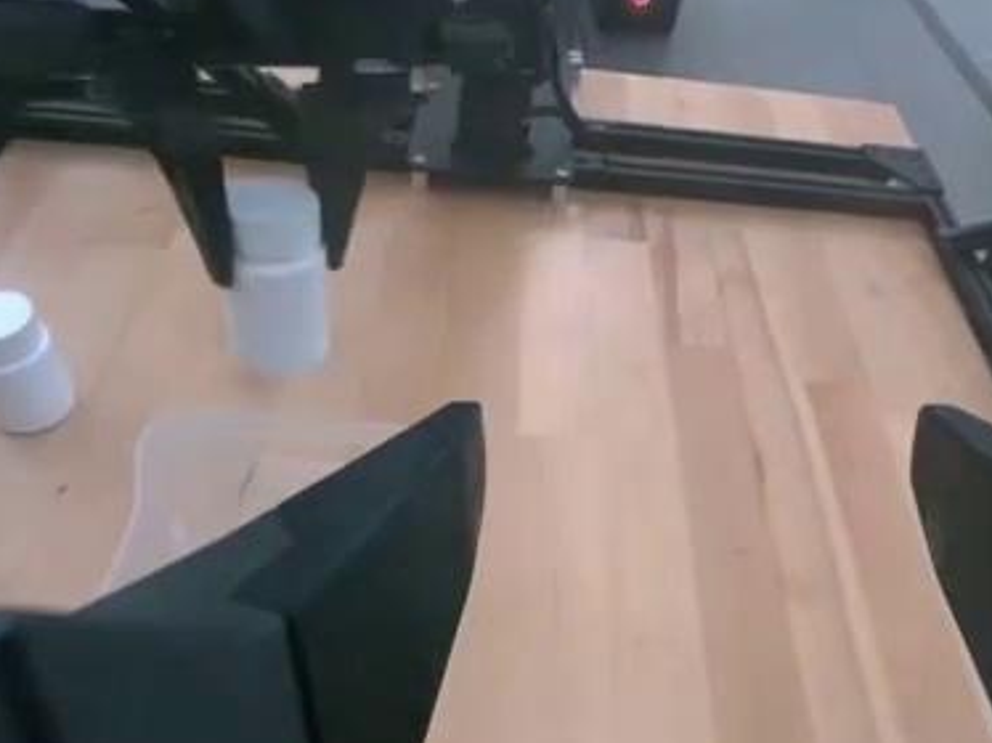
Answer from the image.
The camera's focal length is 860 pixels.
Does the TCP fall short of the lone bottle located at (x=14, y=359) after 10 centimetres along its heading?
Yes
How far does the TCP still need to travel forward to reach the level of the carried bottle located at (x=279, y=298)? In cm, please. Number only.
21.3
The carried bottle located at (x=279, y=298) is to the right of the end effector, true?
No
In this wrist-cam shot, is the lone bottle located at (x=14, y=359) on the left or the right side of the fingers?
left
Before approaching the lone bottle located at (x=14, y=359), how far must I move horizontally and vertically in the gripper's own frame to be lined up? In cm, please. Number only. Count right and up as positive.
[-31.1, -11.2]
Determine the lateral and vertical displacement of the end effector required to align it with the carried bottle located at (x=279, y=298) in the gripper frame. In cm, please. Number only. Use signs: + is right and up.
[-14.0, -5.3]
